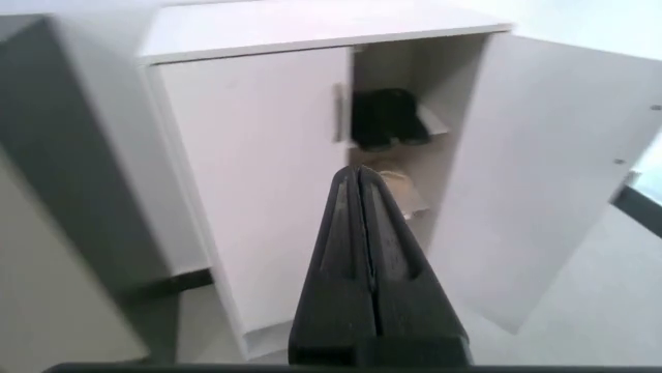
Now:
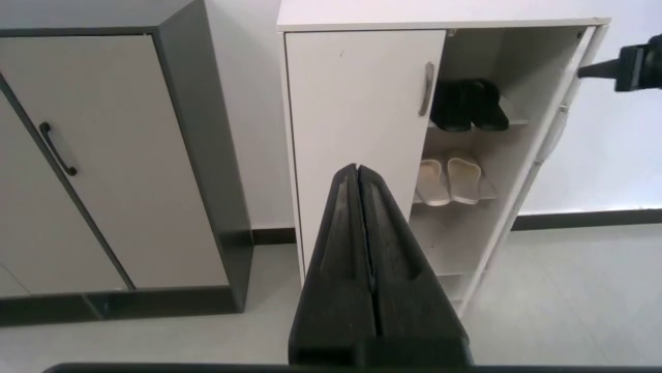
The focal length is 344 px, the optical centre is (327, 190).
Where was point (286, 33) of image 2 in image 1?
[156, 65]
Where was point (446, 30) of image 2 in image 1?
[348, 47]
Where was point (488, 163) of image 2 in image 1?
[417, 171]
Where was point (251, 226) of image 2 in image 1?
[174, 271]
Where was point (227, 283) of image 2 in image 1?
[144, 353]
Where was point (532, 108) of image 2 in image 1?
[451, 116]
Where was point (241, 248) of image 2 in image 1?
[162, 299]
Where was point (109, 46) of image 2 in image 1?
out of view
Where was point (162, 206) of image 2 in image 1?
[35, 286]
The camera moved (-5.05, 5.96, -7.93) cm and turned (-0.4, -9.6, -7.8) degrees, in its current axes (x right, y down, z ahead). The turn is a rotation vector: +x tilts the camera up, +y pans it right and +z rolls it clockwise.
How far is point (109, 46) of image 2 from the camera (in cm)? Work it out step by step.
Match in image 1: out of view, so can't triangulate
Depth ≈ 50.7 cm
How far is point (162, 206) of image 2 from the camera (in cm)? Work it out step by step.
Match in image 1: (35, 286)
Lens distortion: small
With the camera's turn undone = (35, 286) rotated by (0.4, 9.6, 7.8) degrees = (114, 240)
Parallax in x = 114 - 162 = -48 px
Pixels from centre = 114 - 327 = -213 px
Depth = (focal length * move right - pixels from centre * move ahead) / parallax = (344 * (-5.05) - (-213) * (-7.93)) / (-48) = (-1737.2 - 1689.09) / (-48) = -3426.29 / (-48) = 71.4 cm
